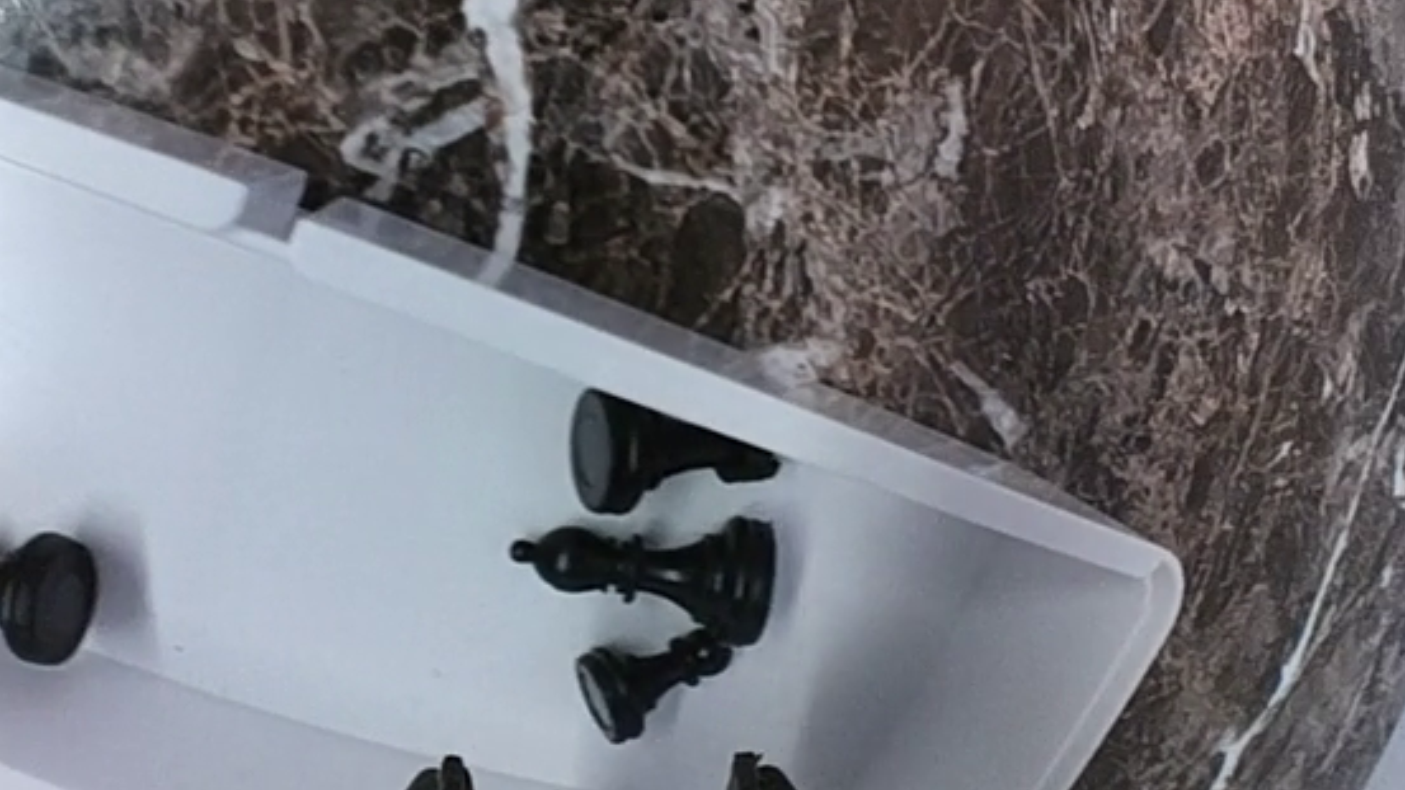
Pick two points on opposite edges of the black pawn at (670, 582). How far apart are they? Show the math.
True size ≈ 3.2 cm
Edge pixels: (547, 582), (773, 582)
Apparent size = 773 - 547 = 226 px
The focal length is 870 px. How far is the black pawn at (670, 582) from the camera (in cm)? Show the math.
Distance = focal length × true size / apparent size = 870 × 3.2 / 226 = 12.3 cm
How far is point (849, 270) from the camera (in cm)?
13.2
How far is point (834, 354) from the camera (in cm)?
13.5
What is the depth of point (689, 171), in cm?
12.3
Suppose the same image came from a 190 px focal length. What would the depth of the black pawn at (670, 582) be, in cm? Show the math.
Distance = focal length × true size / apparent size = 190 × 3.2 / 226 = 2.7 cm
